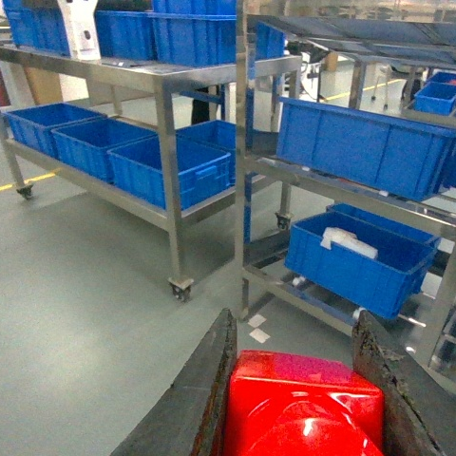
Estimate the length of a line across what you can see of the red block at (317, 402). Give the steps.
Actual size ≈ 3.1 cm
Opposite edges: (228, 402), (383, 402)
Size in pixels = 383 - 228 = 155 px
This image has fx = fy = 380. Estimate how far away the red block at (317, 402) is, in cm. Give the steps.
Depth = focal length * actual size / size in pixels = 380 * 3.1 / 155 = 7.6 cm
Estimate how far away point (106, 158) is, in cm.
166.1
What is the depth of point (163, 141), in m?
1.249
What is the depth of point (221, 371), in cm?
7.4
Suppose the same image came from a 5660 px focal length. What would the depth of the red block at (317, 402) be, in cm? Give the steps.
Depth = focal length * actual size / size in pixels = 5660 * 3.1 / 155 = 113.2 cm
